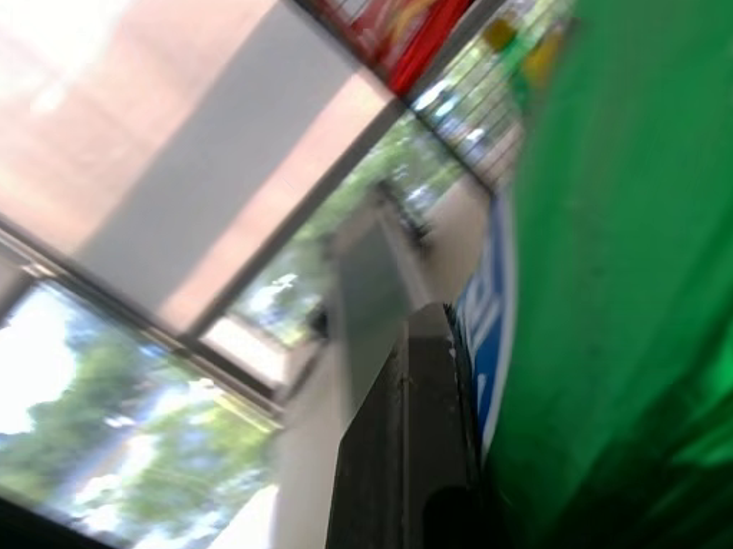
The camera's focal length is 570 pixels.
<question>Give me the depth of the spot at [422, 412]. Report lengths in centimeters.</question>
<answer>The spot at [422, 412] appears at a camera distance of 6.6cm.</answer>
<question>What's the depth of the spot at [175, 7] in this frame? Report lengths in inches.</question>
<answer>In camera coordinates, the spot at [175, 7] has a depth of 34.9in.</answer>
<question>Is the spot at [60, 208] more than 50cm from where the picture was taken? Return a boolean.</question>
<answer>True</answer>
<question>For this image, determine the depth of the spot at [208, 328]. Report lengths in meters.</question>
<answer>The spot at [208, 328] sits 1.080m from the camera.</answer>
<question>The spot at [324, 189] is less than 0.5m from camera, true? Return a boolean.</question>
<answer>False</answer>
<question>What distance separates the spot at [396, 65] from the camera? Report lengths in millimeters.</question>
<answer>The spot at [396, 65] is at a depth of 313mm.</answer>
